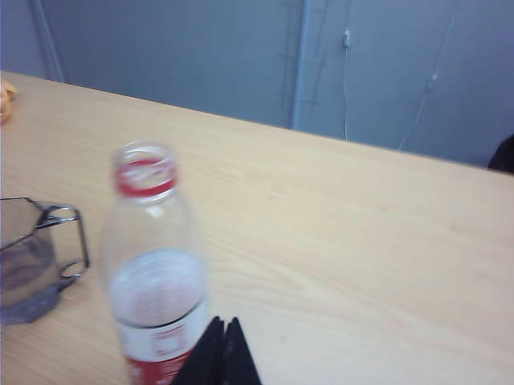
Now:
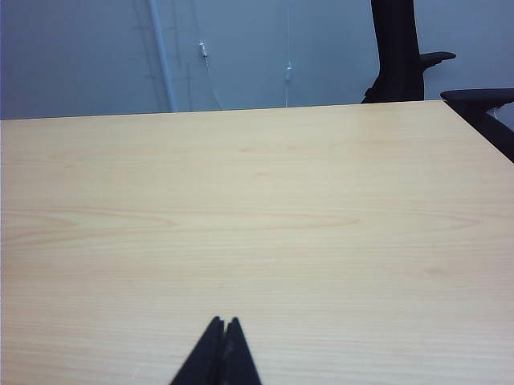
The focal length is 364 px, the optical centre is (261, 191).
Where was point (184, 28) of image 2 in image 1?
[333, 13]
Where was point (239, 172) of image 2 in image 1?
[457, 261]
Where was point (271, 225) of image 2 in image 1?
out of view
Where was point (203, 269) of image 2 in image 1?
out of view
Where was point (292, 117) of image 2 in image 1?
[495, 187]
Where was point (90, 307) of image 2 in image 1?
out of view
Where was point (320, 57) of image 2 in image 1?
[473, 73]
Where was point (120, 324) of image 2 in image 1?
out of view
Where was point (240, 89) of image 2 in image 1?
[372, 87]
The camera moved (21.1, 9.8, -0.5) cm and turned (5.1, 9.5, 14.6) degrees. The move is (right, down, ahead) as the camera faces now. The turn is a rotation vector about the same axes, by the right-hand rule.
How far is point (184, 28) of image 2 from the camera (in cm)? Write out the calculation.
Match in image 1: (333, 13)
Lens distortion: small
With the camera's turn undone = (333, 13) rotated by (-5.1, -9.5, -14.6) degrees = (230, 48)
Disparity in x = 230 - 184 = 46 px
Pixels from centre = 230 - 261 = -31 px
Depth = (focal length * move right - pixels from centre * move ahead) / disparity = (364 * 21.1 - (-31) * (-0.5)) / 46 = (7680.4 - 15.5) / 46 = 7664.9 / 46 = 166.6 cm
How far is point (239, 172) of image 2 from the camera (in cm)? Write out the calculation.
Match in image 1: (457, 261)
Lens distortion: small
With the camera's turn undone = (457, 261) rotated by (-5.1, -9.5, -14.6) degrees = (402, 247)
Disparity in x = 402 - 239 = 163 px
Pixels from centre = 402 - 261 = 141 px
Depth = (focal length * move right - pixels from centre * move ahead) / disparity = (364 * 21.1 - 141 * (-0.5)) / 163 = (7680.4 - (-70.5)) / 163 = 7750.9 / 163 = 47.6 cm
